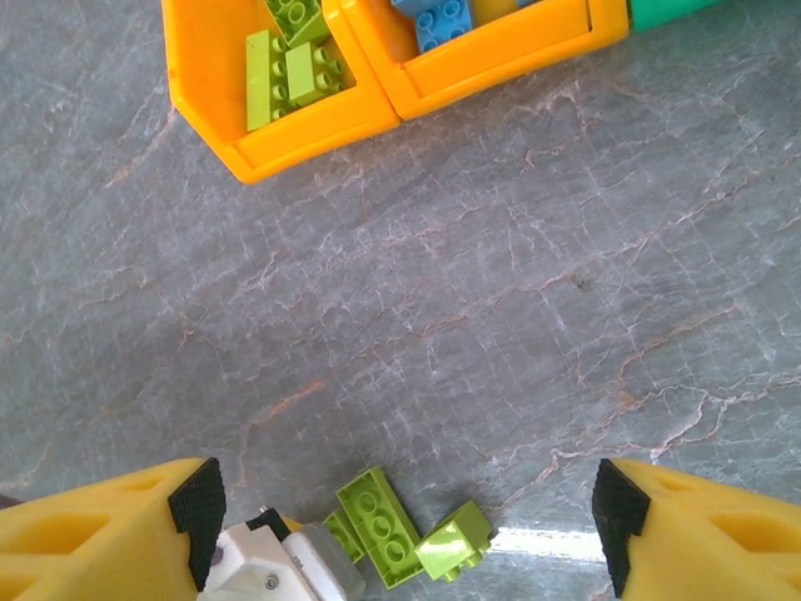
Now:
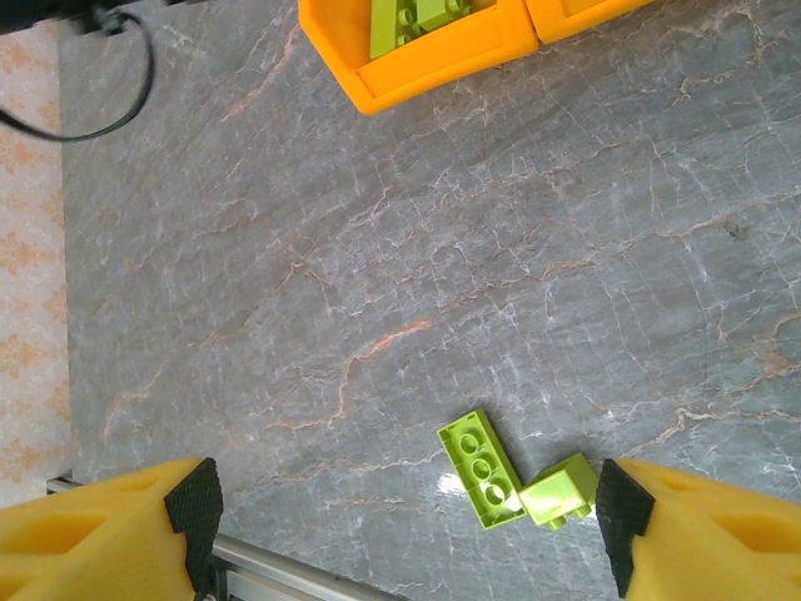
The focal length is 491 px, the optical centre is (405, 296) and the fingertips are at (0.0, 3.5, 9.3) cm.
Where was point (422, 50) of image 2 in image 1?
[296, 124]
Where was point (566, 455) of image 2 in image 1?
[459, 504]
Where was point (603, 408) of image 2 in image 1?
[488, 455]
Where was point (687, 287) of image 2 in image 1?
[548, 336]
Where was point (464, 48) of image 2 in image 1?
[334, 123]
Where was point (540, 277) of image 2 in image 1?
[421, 333]
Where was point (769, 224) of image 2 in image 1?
[607, 277]
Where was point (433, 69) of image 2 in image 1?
[308, 141]
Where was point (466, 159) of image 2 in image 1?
[347, 223]
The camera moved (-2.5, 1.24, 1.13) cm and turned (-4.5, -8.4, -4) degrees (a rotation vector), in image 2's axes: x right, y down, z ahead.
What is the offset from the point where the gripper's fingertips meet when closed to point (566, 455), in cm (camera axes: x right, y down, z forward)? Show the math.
In image 1: (459, 504)
Lens distortion: small
Corrected for the turn = (459, 504) rotated by (4.5, 8.4, 4) degrees = (517, 470)
Parallax in x = 517 - 566 = -49 px
Pixels from centre = 517 - 405 = 112 px
Depth = (focal length * move right - pixels from centre * move ahead) / parallax = (491 * (-2.5) - 112 * 1.13) / (-49) = (-1227.5 - 126.56) / (-49) = -1354.06 / (-49) = 27.6 cm
Right of the camera = (x - centre x) * depth / focal length = (566 - 405) * 27.6 / 491 = 9.1 cm
Down from the camera = (y - centre y) * depth / focal length = (455 - 296) * 27.6 / 491 = 8.9 cm
From the fingertips = (right, down, depth) - fingertips = (9.1, 8.9, 27.6) - (0.0, 3.5, 9.3) = (9.1, 5.4, 18.3) cm
Would the fingertips close on that exact spot? no
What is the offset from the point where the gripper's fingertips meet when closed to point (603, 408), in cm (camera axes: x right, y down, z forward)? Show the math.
In image 1: (488, 455)
Lens distortion: small
Corrected for the turn = (488, 455) rotated by (4.5, 8.4, 4) degrees = (551, 426)
Parallax in x = 551 - 603 = -52 px
Pixels from centre = 551 - 405 = 146 px
Depth = (focal length * move right - pixels from centre * move ahead) / parallax = (491 * (-2.5) - 146 * 1.13) / (-52) = (-1227.5 - 164.98) / (-52) = -1392.48 / (-52) = 26.8 cm
Right of the camera = (x - centre x) * depth / focal length = (603 - 405) * 26.8 / 491 = 10.8 cm
Down from the camera = (y - centre y) * depth / focal length = (408 - 296) * 26.8 / 491 = 6.1 cm
From the fingertips = (right, down, depth) - fingertips = (10.8, 6.1, 26.8) - (0.0, 3.5, 9.3) = (10.8, 2.6, 17.5) cm
Would the fingertips close on that exact spot? no
